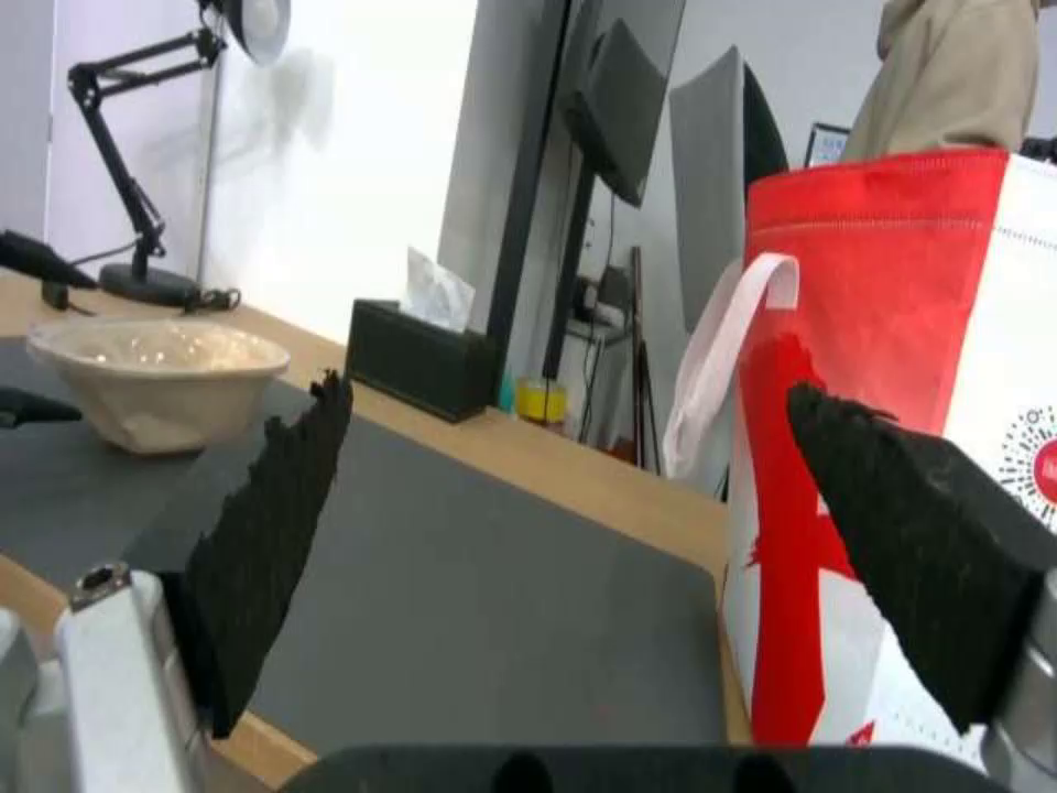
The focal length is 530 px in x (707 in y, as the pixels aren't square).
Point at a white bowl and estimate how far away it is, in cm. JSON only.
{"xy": [163, 387], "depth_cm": 45.6}
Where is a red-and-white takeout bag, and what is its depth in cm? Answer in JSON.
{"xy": [893, 284], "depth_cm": 24.8}
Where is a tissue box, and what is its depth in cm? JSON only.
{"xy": [438, 370], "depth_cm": 86.7}
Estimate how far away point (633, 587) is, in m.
0.531
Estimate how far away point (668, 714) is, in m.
0.397
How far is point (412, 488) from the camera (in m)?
0.558
